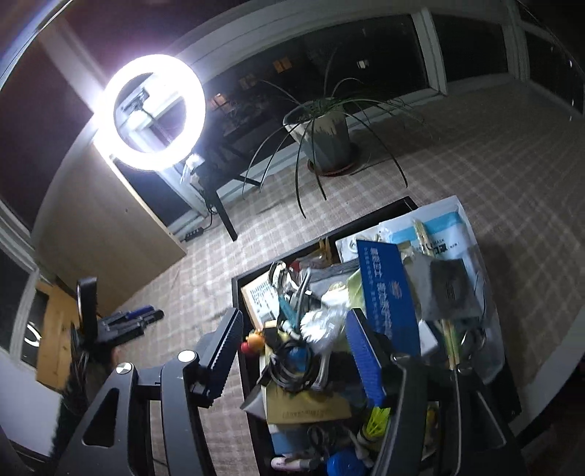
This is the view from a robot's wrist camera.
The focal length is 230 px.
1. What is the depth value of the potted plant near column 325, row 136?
39.9 cm.
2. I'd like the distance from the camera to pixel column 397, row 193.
38.0 cm.
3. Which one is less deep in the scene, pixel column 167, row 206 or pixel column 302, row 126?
Pixel column 302, row 126.
